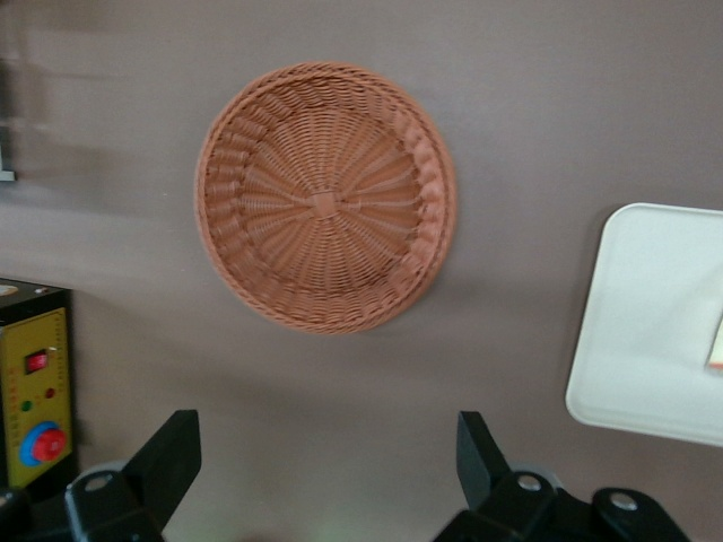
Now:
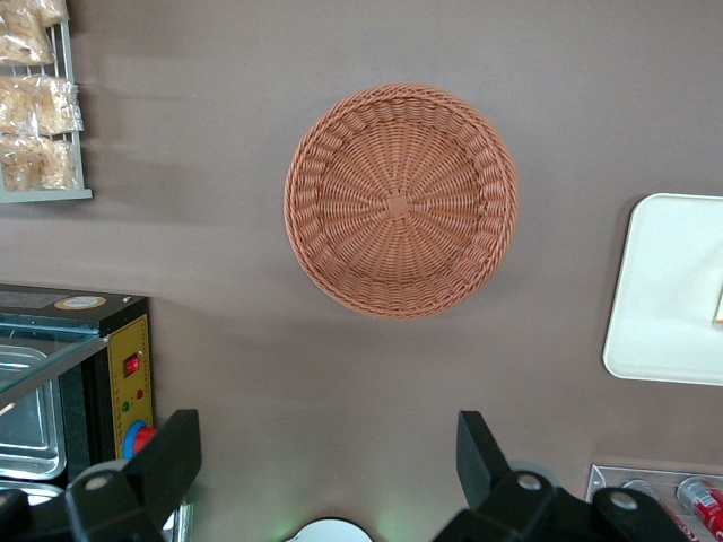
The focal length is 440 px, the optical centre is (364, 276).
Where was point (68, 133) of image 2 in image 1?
out of view
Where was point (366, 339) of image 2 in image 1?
[294, 353]
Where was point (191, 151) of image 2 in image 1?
[113, 136]
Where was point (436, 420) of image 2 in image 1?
[371, 451]
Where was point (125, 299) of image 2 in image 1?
[39, 290]
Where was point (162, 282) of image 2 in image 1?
[84, 275]
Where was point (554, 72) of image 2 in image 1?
[511, 54]
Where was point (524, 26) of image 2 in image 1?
out of view
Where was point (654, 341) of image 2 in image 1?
[631, 382]
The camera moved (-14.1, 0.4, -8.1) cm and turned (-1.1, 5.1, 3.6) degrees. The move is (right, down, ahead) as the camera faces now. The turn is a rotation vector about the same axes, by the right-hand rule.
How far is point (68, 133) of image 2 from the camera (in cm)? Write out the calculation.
In image 1: out of view, so can't triangulate
Estimated depth ≈ 58.6 cm
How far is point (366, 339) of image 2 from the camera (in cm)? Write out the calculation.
In image 1: (294, 353)
Lens distortion: small
Corrected for the turn = (294, 353) rotated by (1.1, -5.1, -3.6) degrees = (258, 351)
Parallax in x = 258 − 366 = -108 px
Pixels from centre = 258 − 364 = -106 px
Depth = (focal length × move right − pixels from centre × move ahead) ÷ parallax = (440 × (-14.1) − (-106) × (-8.1)) ÷ (-108) = (-6204 − 858.6) ÷ (-108) = -7062.6 ÷ (-108) = 65.4 cm
